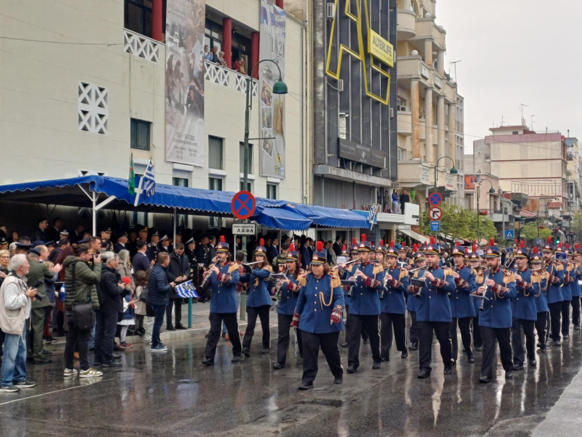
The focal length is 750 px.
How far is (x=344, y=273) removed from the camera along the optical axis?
13.7 meters

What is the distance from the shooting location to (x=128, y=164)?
903 inches

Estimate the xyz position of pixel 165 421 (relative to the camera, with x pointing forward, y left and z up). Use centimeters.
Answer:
(829, 139, -225)

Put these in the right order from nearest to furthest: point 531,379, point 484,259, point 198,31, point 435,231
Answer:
point 531,379, point 484,259, point 198,31, point 435,231

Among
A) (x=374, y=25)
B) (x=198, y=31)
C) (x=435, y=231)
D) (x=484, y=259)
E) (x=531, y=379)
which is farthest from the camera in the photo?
(x=374, y=25)

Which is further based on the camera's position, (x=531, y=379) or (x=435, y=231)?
(x=435, y=231)

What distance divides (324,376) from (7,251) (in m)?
5.29

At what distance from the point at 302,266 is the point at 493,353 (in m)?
15.5

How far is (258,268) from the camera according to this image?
13347 mm

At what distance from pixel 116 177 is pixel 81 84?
2939mm

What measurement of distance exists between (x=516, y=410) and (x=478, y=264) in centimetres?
429

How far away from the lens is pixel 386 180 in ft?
147

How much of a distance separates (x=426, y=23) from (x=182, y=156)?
109 feet

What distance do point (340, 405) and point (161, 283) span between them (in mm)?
5291

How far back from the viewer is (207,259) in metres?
21.5

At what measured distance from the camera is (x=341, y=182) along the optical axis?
39558 mm

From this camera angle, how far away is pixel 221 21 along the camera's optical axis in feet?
96.1

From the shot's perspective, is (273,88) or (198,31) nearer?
(273,88)

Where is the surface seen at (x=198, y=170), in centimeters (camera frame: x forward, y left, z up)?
(2629, 327, 168)

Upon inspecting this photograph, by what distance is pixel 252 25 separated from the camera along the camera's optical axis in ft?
100

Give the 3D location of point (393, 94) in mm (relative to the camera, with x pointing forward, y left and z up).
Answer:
(46089, -6312, 7650)

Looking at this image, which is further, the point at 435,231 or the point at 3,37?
the point at 435,231

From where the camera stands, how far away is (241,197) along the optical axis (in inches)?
711
